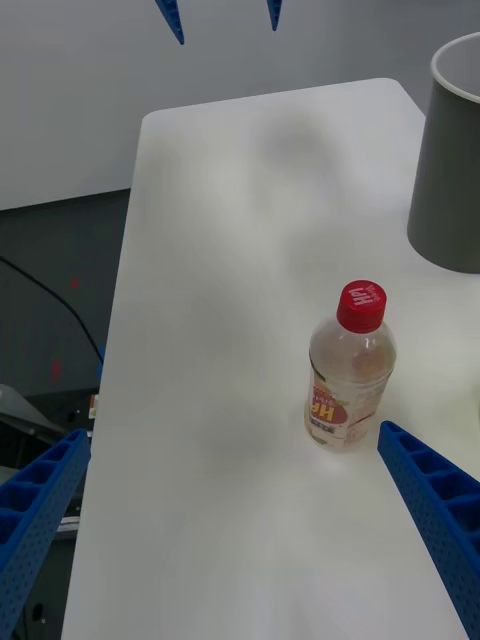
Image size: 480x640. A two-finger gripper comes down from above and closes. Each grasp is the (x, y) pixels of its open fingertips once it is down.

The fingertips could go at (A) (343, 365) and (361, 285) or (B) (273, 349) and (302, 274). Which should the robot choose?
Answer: A

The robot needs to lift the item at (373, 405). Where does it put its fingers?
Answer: [[312, 298], [410, 321]]

